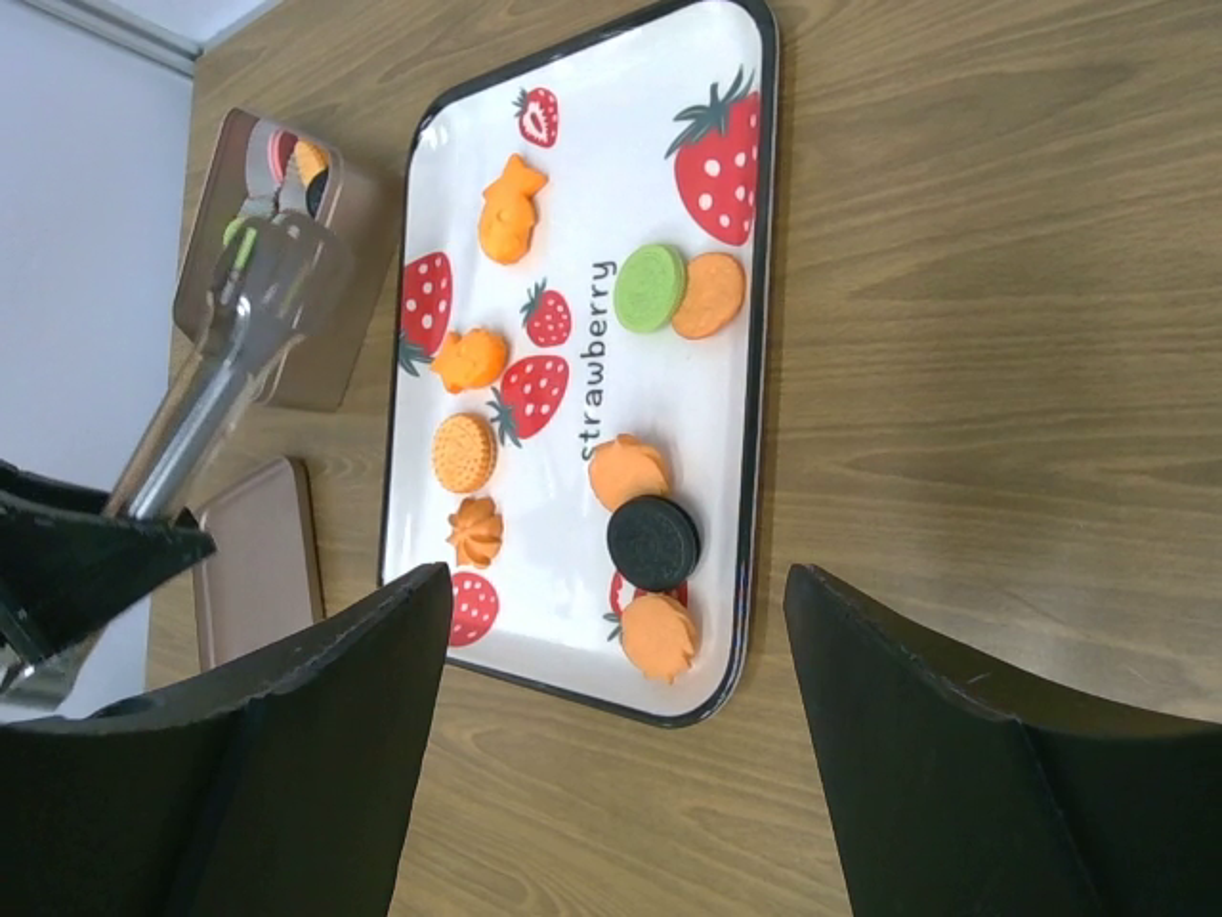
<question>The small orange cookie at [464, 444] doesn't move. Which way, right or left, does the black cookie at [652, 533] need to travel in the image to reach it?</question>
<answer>left</answer>
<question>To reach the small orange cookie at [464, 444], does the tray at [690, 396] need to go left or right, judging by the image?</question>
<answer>left</answer>
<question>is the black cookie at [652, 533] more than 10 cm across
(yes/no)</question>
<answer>no</answer>
